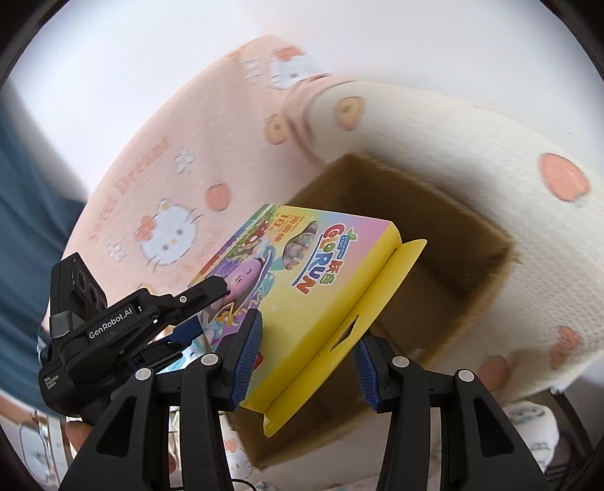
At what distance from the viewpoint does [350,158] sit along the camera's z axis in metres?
0.290

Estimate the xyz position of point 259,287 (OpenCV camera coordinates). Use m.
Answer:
(-0.028, 0.021, 0.154)

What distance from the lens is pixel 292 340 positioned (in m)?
0.109

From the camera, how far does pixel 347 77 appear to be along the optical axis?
29.4cm

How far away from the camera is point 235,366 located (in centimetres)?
7.6

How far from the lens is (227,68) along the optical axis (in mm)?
313

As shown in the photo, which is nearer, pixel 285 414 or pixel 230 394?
pixel 230 394

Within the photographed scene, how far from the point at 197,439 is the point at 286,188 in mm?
494

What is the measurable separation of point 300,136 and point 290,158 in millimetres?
55

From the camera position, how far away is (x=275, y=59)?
0.293 meters

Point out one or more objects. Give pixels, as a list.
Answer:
- carton (472, 234)
- blue curtain (23, 227)

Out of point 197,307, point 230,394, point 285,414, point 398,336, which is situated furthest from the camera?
point 398,336

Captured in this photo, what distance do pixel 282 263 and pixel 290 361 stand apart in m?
0.071

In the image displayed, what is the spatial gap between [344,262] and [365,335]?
0.142 feet

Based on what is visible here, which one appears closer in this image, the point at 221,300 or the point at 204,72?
the point at 221,300

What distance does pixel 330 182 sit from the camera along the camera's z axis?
0.987 ft

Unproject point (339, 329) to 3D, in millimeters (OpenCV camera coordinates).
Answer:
(19, 37, 111)

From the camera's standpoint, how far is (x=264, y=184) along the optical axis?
0.506 m
